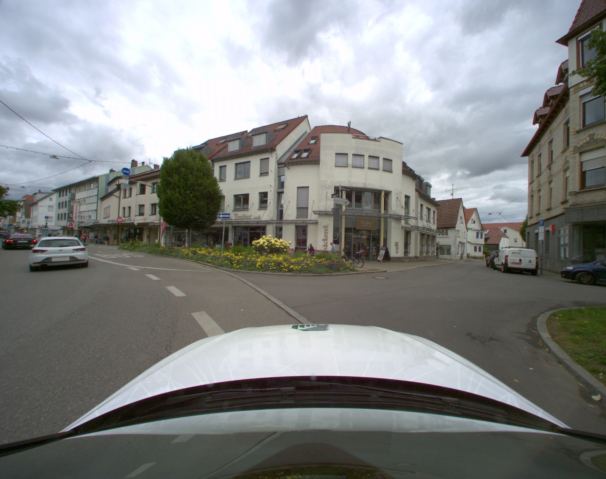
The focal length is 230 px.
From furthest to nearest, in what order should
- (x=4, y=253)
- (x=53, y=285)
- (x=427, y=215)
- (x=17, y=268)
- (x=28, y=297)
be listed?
(x=427, y=215)
(x=4, y=253)
(x=17, y=268)
(x=53, y=285)
(x=28, y=297)

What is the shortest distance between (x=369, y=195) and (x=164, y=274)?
19236 millimetres

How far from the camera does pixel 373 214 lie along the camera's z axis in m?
18.0

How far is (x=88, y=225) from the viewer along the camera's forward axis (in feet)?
129

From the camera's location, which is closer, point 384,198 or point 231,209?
point 384,198

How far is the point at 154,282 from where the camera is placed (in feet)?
24.2

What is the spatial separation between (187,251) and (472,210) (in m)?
51.3

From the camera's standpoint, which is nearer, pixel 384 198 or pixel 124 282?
pixel 124 282

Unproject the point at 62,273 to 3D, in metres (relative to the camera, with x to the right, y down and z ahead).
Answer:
(-9.52, 1.36, 8.82)

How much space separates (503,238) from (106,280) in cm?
7383

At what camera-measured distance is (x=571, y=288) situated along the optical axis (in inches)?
358

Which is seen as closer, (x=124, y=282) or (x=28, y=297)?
(x=28, y=297)

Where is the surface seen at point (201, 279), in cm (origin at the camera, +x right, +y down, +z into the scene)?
(-371, 142, 797)

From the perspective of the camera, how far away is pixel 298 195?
2007 cm

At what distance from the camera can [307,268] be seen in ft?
33.2

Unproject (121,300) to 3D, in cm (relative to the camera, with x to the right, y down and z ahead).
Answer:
(-422, 140, 517)

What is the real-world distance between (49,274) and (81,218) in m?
50.5

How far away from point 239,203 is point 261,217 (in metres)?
5.35

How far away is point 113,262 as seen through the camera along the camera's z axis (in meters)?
12.5

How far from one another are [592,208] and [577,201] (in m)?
0.73

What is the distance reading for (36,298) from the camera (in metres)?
5.32

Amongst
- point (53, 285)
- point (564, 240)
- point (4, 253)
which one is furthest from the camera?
point (4, 253)

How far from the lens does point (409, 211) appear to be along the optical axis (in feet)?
73.1
